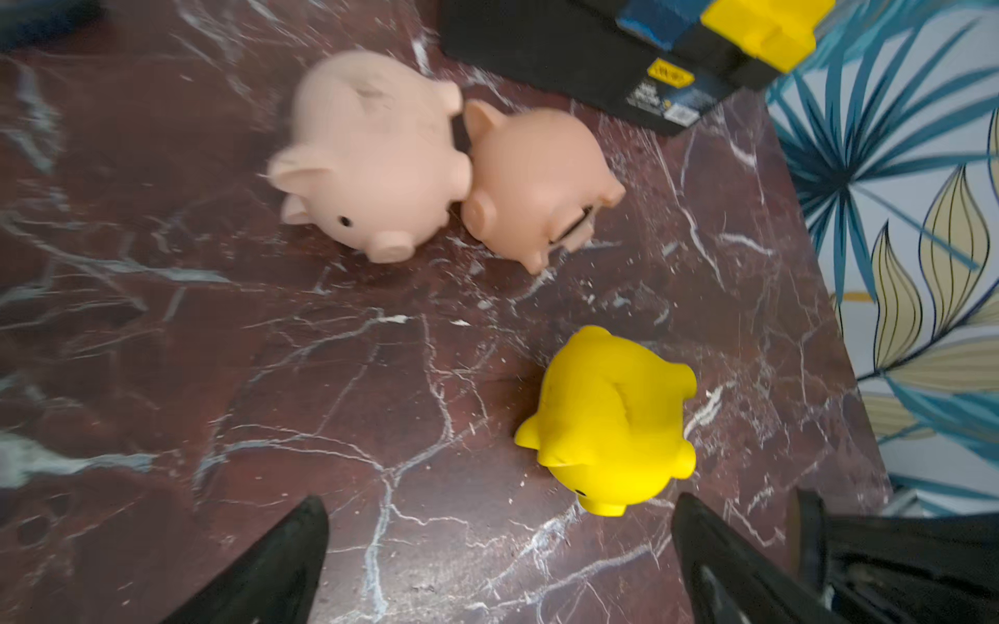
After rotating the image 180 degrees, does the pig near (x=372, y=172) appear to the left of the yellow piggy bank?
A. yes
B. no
B

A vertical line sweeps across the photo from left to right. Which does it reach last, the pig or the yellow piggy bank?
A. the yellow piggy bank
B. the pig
A

